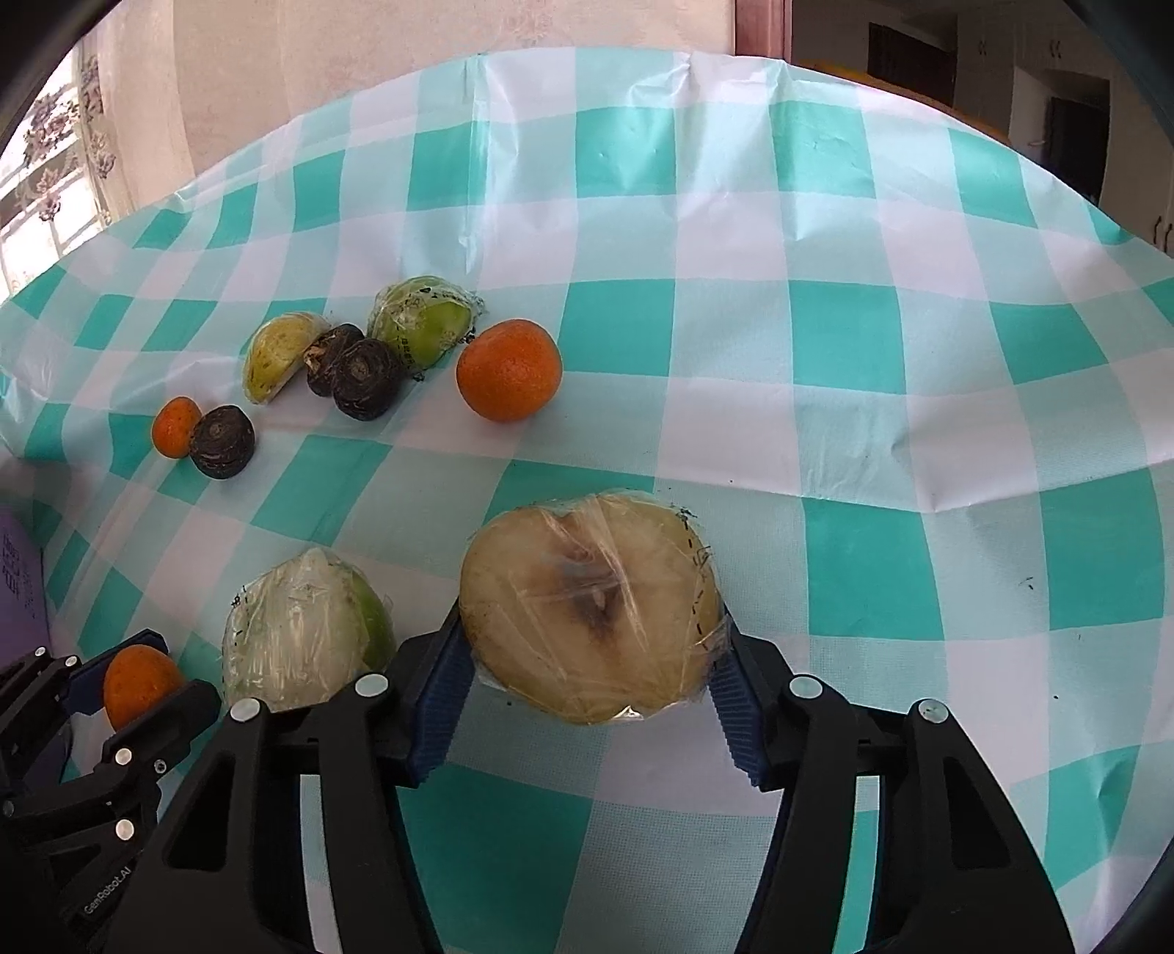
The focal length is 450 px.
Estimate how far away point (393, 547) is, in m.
0.155
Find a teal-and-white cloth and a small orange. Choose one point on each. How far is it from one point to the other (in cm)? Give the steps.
Teal-and-white cloth: pixel (833, 323), depth: about 18.2 cm
Small orange: pixel (511, 369), depth: about 17.2 cm
Difference in the image plane: about 14.9 cm
Depth difference = 18.2 - 17.2 = 1.0 cm
Distance = sqrt(difference in the image plane^2 + depth difference^2) = sqrt(14.9^2 + 1.0^2) = 14.9 cm
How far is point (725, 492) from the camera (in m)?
0.164
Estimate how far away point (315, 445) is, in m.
0.195
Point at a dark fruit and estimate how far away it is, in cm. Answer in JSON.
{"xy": [320, 359], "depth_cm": 20.3}
